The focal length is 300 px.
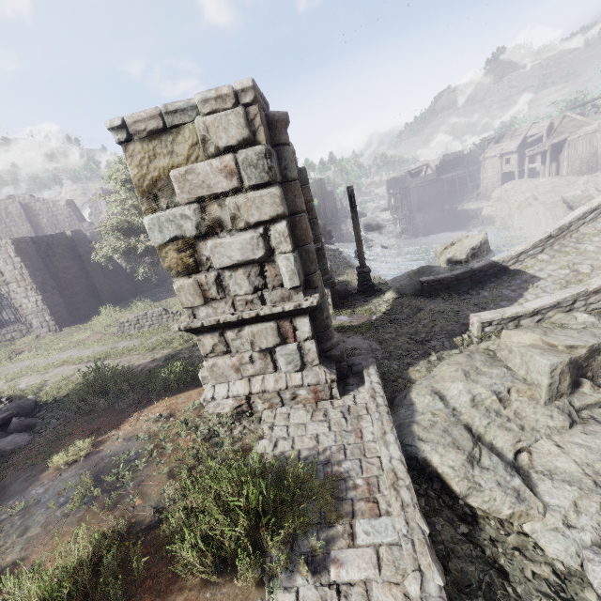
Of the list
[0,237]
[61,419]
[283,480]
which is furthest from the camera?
[0,237]

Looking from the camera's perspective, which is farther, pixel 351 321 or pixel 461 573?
pixel 351 321

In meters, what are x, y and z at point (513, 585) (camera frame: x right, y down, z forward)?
(2.50, 3.35, 3.54)

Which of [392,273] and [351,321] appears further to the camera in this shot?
[392,273]

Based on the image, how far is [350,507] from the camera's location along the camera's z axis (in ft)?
13.9

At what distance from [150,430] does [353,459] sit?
4.49 m

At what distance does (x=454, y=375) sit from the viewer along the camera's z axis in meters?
6.82

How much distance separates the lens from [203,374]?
23.9 feet

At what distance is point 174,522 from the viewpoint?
407 centimetres

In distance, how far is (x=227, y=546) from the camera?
376cm

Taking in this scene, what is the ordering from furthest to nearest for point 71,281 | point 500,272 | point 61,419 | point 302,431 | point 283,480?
point 71,281 → point 500,272 → point 61,419 → point 302,431 → point 283,480

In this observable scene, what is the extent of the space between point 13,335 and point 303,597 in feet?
77.6

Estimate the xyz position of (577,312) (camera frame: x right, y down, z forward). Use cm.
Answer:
(716, 30, 779)

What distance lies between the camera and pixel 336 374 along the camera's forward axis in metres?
6.50

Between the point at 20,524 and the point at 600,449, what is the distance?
31.5 ft

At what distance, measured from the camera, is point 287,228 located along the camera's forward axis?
5.50 meters

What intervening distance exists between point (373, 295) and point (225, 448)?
970 cm

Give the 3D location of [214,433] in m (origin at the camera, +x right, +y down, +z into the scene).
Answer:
(-1.76, 2.73, 6.16)

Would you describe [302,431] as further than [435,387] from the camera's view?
No

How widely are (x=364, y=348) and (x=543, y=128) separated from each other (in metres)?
55.0

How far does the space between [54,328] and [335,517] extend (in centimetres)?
2112

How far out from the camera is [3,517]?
5160 millimetres

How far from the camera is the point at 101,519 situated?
15.3 ft
